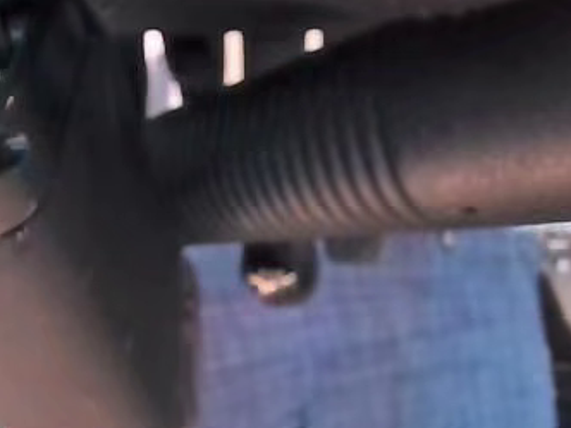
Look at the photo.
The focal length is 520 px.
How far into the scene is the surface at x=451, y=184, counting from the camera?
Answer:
0.068 metres
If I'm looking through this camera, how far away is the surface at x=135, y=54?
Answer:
0.075 metres
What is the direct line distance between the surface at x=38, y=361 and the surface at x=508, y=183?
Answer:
0.068 metres
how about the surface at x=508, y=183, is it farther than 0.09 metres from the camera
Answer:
No
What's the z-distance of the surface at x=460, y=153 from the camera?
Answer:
0.066 metres
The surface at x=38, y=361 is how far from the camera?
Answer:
0.072 metres
